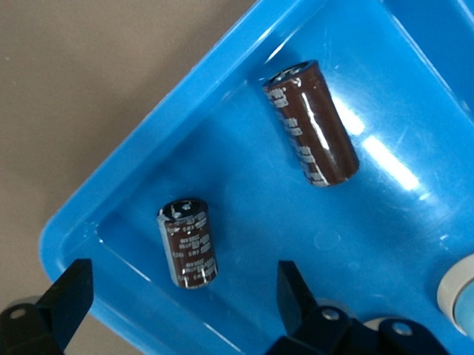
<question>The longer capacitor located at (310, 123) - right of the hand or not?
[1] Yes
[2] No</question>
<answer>[1]</answer>
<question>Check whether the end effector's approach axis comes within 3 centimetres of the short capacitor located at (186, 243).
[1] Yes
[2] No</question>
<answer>[1]</answer>
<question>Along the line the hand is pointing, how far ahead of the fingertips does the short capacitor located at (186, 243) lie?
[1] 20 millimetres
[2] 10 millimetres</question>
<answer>[1]</answer>
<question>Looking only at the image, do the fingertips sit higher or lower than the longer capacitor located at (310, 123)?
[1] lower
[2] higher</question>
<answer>[1]</answer>
